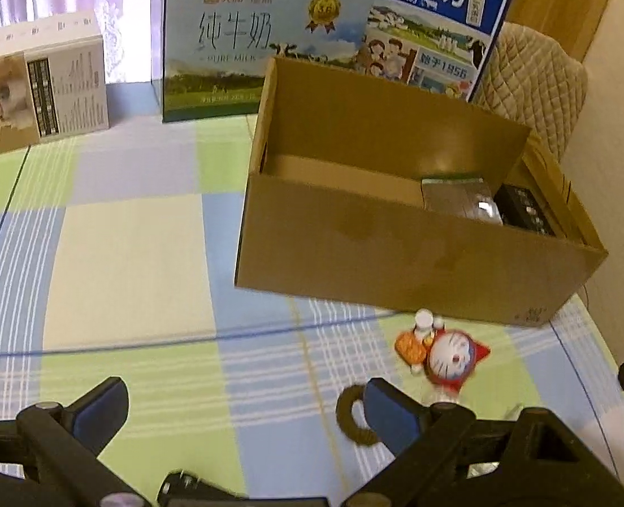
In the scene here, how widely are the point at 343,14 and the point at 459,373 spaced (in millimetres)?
449

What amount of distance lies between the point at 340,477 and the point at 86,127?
479mm

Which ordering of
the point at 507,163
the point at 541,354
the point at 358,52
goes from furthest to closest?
the point at 358,52 → the point at 507,163 → the point at 541,354

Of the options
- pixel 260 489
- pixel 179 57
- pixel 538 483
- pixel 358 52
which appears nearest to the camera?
pixel 538 483

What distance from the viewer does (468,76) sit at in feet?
1.906

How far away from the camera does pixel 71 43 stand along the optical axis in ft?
1.217

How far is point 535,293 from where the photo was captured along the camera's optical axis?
36.7 centimetres

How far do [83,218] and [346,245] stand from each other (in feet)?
0.853

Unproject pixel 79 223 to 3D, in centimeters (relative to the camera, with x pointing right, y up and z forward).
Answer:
(-22.8, 3.3, 37.1)

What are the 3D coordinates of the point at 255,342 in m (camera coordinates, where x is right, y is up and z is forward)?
(-0.046, -0.072, 0.336)

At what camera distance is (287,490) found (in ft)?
0.853

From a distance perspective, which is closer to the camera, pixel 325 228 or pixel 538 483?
pixel 538 483

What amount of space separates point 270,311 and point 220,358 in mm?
63

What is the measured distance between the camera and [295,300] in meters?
0.372

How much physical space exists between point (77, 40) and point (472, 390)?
0.542 metres

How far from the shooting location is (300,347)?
0.343 m

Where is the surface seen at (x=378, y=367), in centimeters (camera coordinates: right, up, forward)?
(5.9, -9.6, 34.7)

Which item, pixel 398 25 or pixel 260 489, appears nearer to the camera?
pixel 260 489

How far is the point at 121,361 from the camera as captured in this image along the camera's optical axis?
0.294m

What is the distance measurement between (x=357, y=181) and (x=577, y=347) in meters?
0.335

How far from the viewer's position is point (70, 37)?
0.377 m

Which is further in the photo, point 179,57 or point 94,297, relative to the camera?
point 179,57

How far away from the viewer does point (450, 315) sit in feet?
1.289
